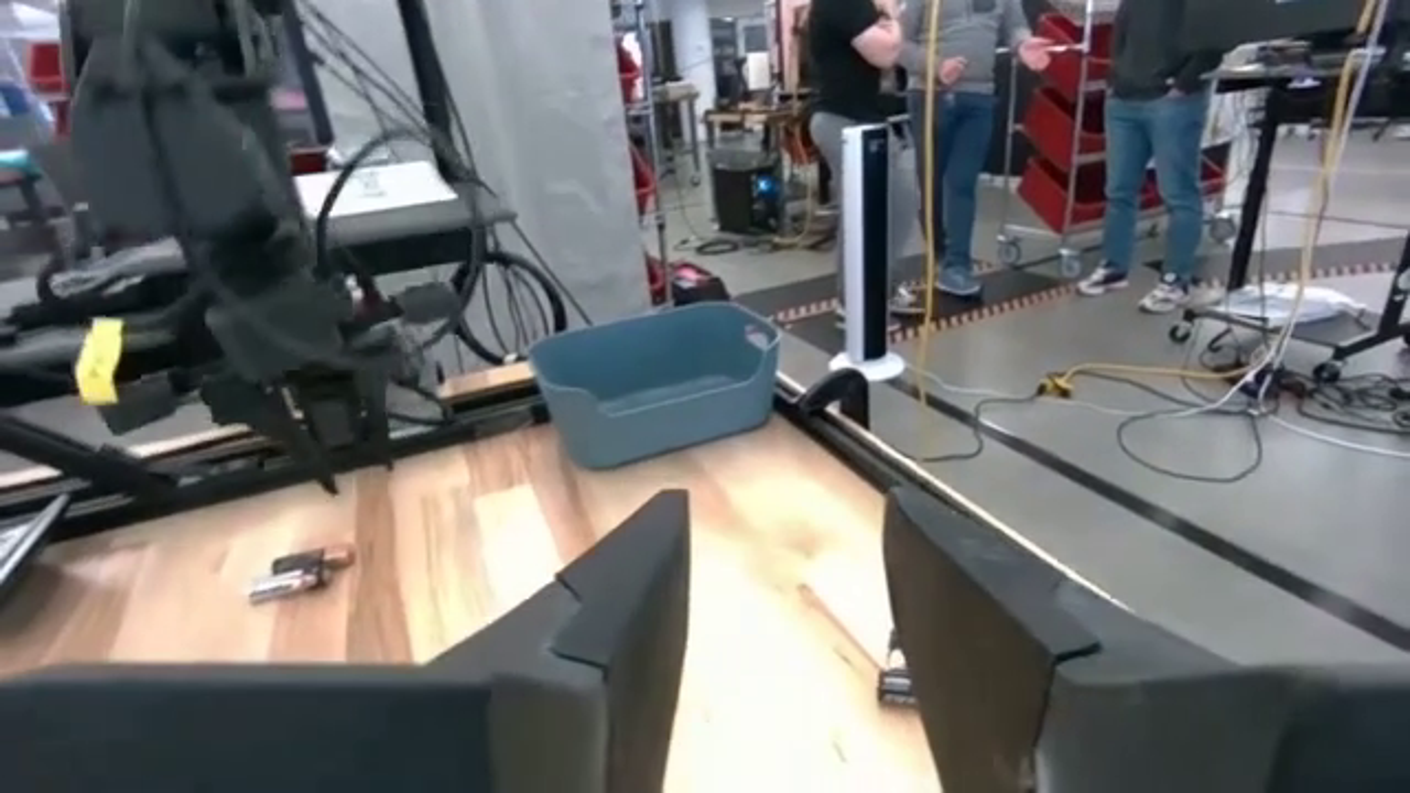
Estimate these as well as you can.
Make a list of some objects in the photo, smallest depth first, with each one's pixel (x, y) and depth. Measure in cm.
silver battery: [291, 582]; 45.9 cm
blue-gray plastic bin: [626, 390]; 68.6 cm
red plastic bin: [628, 71]; 223.7 cm
red plastic bin: [644, 181]; 240.0 cm
red plastic bin: [657, 278]; 261.1 cm
metal wire rack: [1085, 75]; 324.3 cm
red plastic bin: [1063, 73]; 333.7 cm
red plastic bin: [1049, 124]; 351.1 cm
red plastic bin: [1043, 186]; 368.2 cm
red plastic bin: [1212, 177]; 373.6 cm
black computer tower: [747, 188]; 487.5 cm

